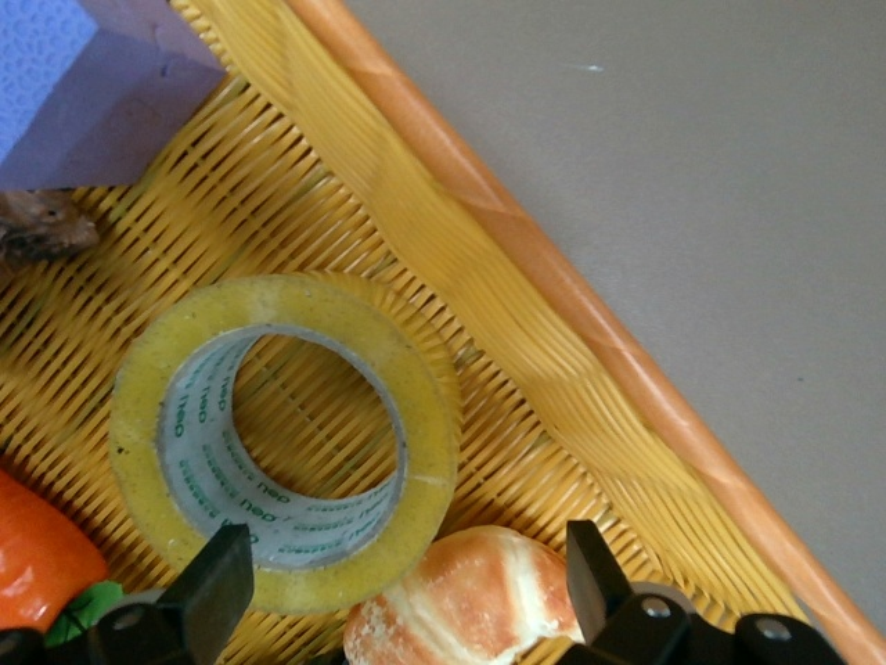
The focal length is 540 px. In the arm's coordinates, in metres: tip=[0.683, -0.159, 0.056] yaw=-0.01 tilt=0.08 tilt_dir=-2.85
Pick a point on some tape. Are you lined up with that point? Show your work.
Tape: pixel (324, 553)
Going straight down, the gripper lands at: (412, 523)
Gap right in the image ≈ -0.030 m
Gap up in the image ≈ -0.014 m
Image right, in the arm's axes = (cos(yaw), sin(yaw)) = (cos(-0.01), sin(-0.01)) = (1.000, -0.010)
Image up, in the arm's axes = (-sin(yaw), cos(yaw)) = (0.010, 1.000)
Move = gap right * image right + gap up * image up = -0.030 * (1.000, -0.010) + (-0.014) * (0.010, 1.000) = (-0.030, -0.014) m
New position = tip + move = (0.683, -0.159) + (-0.030, -0.014) = (0.653, -0.173) m
Distance to move = sqrt((-0.030)^2 + (-0.014)^2) = 0.033 m
Lined up (within 0.02 m)? 0.033 >= 0.02, so no
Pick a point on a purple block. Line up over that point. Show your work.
Purple block: pixel (103, 76)
Going straight down, the gripper lands at: (412, 523)
Gap right in the image ≈ -0.083 m
Gap up in the image ≈ 0.133 m
Image right, in the arm's axes = (cos(yaw), sin(yaw)) = (cos(-0.01), sin(-0.01)) = (1.000, -0.010)
Image up, in the arm's axes = (-sin(yaw), cos(yaw)) = (0.010, 1.000)
Move = gap right * image right + gap up * image up = -0.083 * (1.000, -0.010) + 0.133 * (0.010, 1.000) = (-0.082, 0.134) m
New position = tip + move = (0.683, -0.159) + (-0.082, 0.134) = (0.601, -0.025) m
Distance to move = sqrt((-0.082)^2 + 0.134^2) = 0.157 m
Lined up before moving (within 0.02 m)? 0.157 >= 0.02, so no
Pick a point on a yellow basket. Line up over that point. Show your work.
Yellow basket: pixel (314, 165)
Going straight down, the gripper lands at: (412, 523)
Gap right in the image ≈ -0.039 m
Gap up in the image ≈ 0.118 m
Image right, in the arm's axes = (cos(yaw), sin(yaw)) = (cos(-0.01), sin(-0.01)) = (1.000, -0.010)
Image up, in the arm's axes = (-sin(yaw), cos(yaw)) = (0.010, 1.000)
Move = gap right * image right + gap up * image up = -0.039 * (1.000, -0.010) + 0.118 * (0.010, 1.000) = (-0.038, 0.118) m
New position = tip + move = (0.683, -0.159) + (-0.038, 0.118) = (0.645, -0.041) m
Distance to move = sqrt((-0.038)^2 + 0.118^2) = 0.124 m
Lined up before moving (within 0.02 m)? 0.124 >= 0.02, so no
